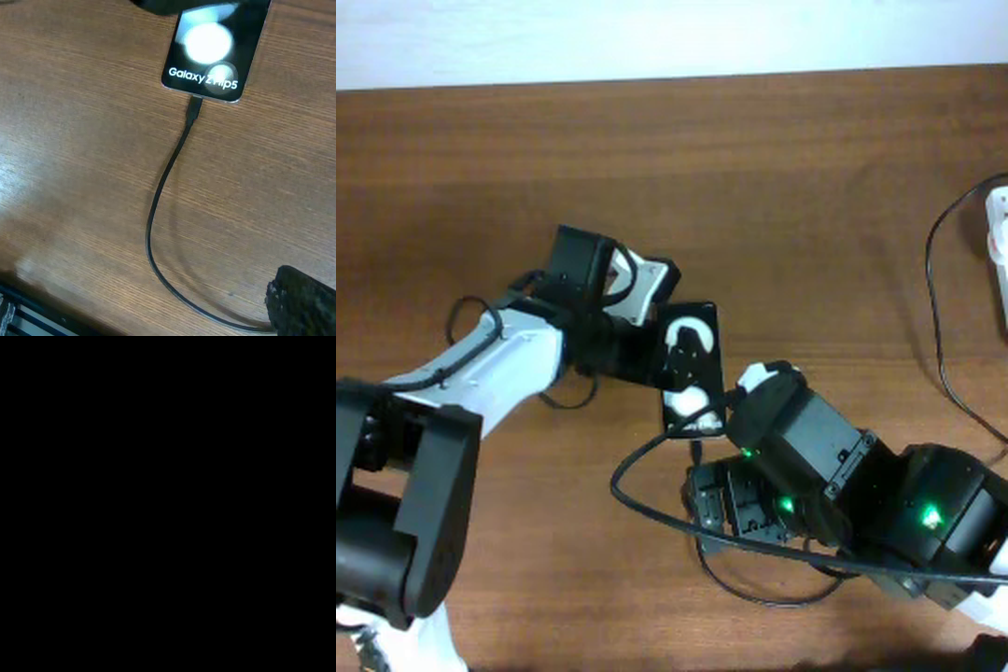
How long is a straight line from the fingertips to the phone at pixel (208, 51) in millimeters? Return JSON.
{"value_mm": 221}
